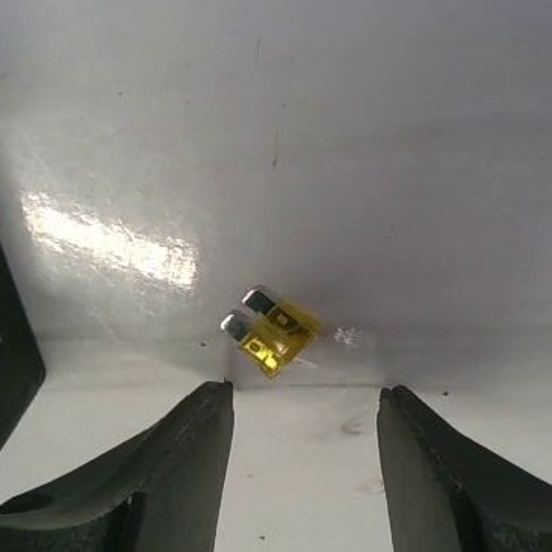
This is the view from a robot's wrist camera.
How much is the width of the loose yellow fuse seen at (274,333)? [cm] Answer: 1.9
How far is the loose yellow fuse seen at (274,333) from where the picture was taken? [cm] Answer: 14.4
